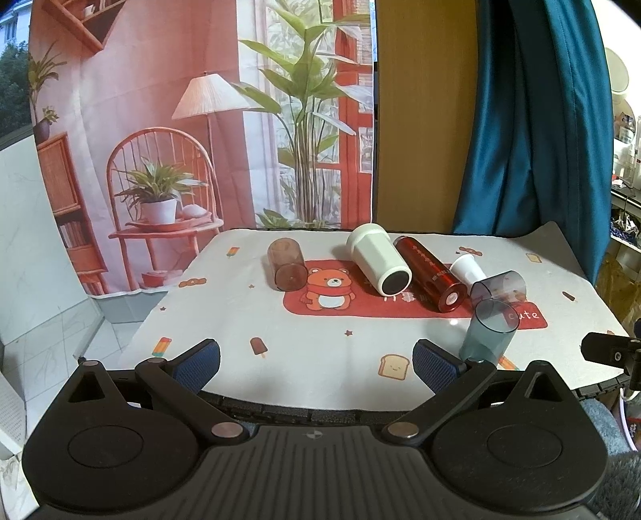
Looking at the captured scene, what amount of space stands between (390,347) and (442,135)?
57.6 centimetres

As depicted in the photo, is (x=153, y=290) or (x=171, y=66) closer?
(x=171, y=66)

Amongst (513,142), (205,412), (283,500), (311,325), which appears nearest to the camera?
(283,500)

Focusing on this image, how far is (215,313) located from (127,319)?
93.7 centimetres

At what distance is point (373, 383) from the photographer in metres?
0.379

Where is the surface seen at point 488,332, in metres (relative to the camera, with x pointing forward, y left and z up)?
(0.329, -0.221, -0.078)

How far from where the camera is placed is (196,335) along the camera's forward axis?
461 millimetres

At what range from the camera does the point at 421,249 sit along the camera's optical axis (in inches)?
22.21

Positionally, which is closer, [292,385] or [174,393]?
[174,393]

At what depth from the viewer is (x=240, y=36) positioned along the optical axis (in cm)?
62.9

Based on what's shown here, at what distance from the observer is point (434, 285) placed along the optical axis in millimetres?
485

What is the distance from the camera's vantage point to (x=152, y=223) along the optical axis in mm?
928

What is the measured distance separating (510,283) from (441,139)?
438 mm

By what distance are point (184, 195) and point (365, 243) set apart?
0.648 meters

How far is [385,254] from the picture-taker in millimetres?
519

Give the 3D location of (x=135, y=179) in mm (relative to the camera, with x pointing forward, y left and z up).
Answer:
(833, 596, 305)

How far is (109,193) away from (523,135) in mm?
1241

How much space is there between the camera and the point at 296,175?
2.917ft

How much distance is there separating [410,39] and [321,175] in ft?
1.644

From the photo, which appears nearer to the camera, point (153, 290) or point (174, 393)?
point (174, 393)

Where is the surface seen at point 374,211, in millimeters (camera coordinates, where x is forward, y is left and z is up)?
(966, -198, 198)

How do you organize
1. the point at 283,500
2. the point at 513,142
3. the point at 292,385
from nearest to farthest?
1. the point at 283,500
2. the point at 292,385
3. the point at 513,142

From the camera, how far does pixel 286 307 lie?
520mm
